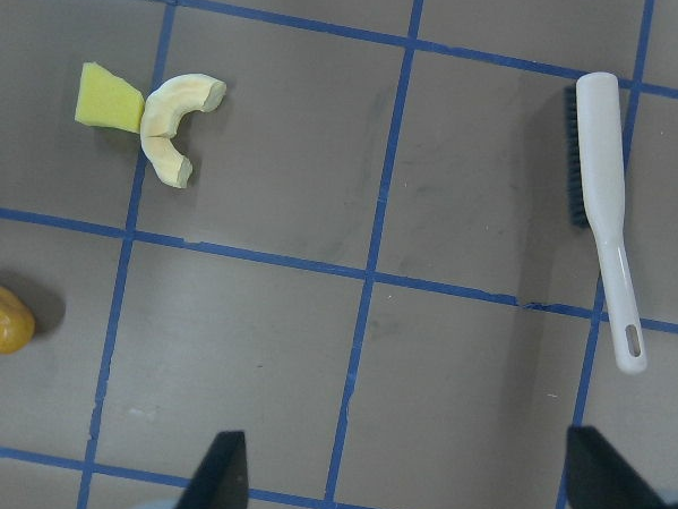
<question>If this photo were rotated a quarter turn anticlockwise, which part would the pale crescent rind end up in, bottom or top?</question>
<answer>bottom</answer>
<question>Rotating the image by a full turn, which half holds the pale crescent rind, left or right?</question>
<answer>left</answer>
